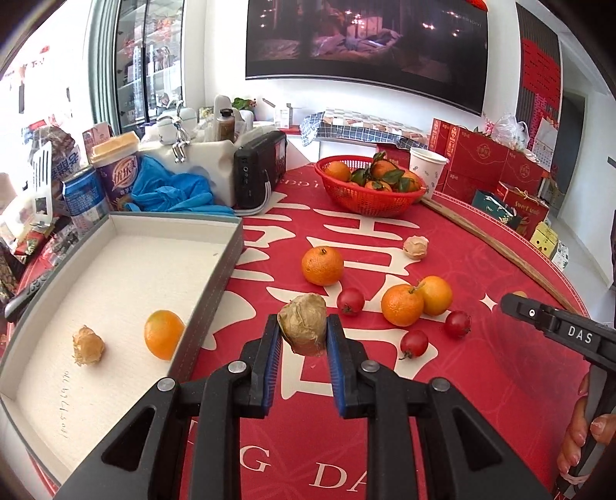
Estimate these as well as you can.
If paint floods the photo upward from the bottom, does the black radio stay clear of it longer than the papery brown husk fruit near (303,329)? yes
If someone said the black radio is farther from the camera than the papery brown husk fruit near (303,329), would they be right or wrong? right
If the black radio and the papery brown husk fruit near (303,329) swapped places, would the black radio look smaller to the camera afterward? no
